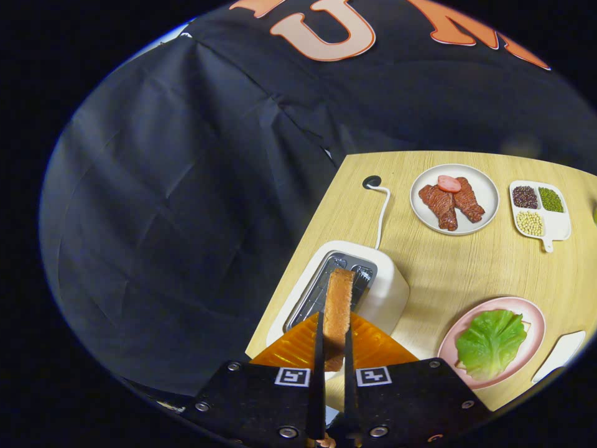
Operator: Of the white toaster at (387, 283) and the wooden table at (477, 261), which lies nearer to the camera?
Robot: white toaster
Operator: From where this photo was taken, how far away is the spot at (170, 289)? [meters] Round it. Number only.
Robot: 0.64
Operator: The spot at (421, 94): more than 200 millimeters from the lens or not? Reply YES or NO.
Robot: YES.
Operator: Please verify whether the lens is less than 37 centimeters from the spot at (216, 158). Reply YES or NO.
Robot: NO.
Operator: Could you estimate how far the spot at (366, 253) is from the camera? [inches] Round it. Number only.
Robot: 10
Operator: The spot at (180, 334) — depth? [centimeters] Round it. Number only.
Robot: 63
